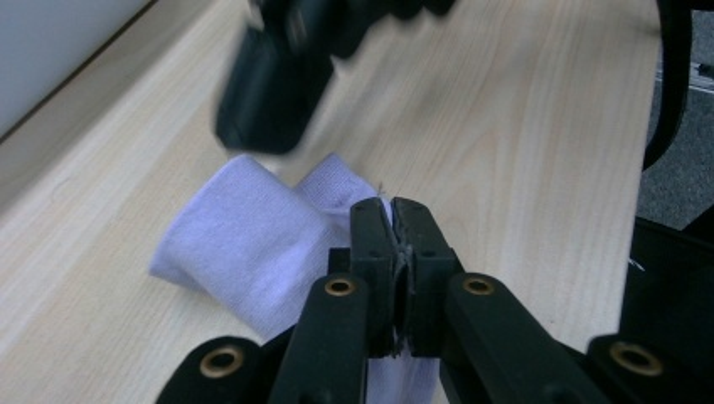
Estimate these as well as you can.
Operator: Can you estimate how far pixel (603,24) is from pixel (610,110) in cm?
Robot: 5.7 cm
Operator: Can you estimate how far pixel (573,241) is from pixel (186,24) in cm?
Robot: 21.7 cm
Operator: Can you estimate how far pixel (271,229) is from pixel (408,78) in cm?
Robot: 10.7 cm
